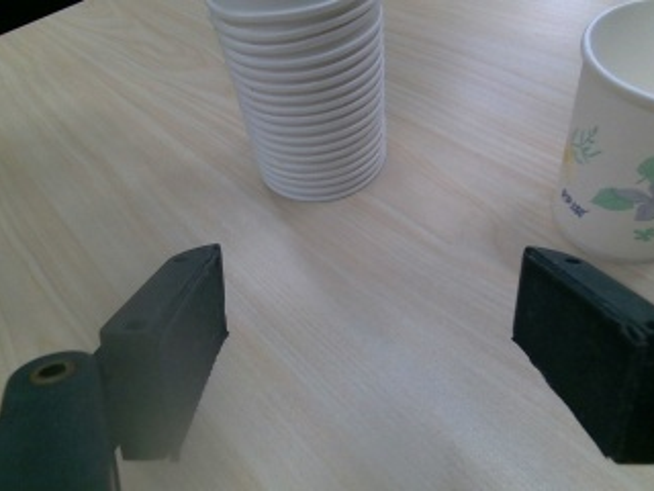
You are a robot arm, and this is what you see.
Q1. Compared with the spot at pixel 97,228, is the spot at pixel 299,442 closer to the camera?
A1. yes

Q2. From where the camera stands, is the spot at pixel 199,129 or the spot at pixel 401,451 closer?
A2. the spot at pixel 401,451

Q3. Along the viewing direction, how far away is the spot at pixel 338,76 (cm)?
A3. 18.1cm

